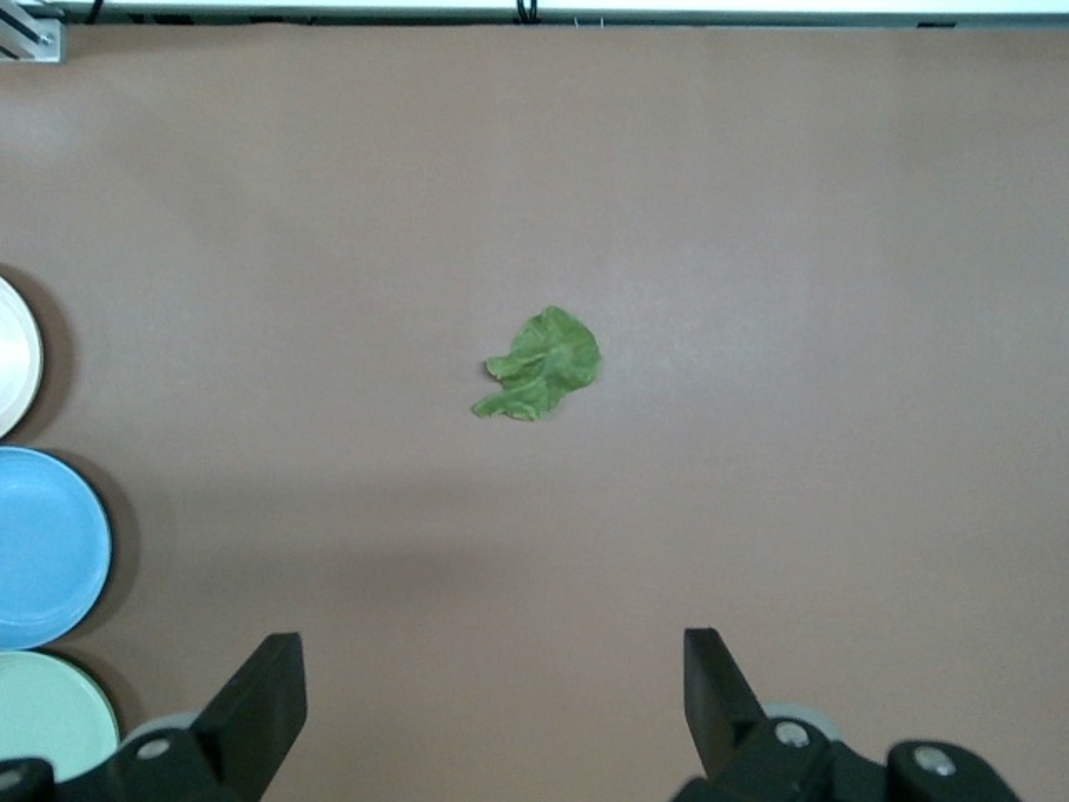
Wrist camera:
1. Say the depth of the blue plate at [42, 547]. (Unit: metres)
~0.640 metres
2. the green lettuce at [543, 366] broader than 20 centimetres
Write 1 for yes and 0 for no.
0
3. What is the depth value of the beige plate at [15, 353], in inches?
~24.8 inches
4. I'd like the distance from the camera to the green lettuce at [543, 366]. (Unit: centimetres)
~64.0 centimetres
